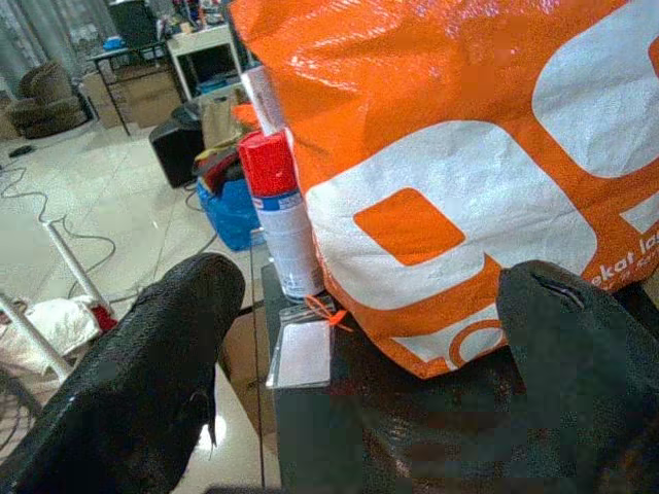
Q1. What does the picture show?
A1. A cluttered room seen from between two dark gripper fingers, with a large plastic bag, a spray can and a small card holder on a dark surface.

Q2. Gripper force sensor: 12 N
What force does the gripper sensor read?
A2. 12 N

Q3. Is the white tag @ (304, 354) out past 730mm from the camera?
A3. no

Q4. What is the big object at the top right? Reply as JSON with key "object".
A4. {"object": "orange and white plastic bag"}

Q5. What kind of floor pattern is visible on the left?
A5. Pale, shiny square tiles

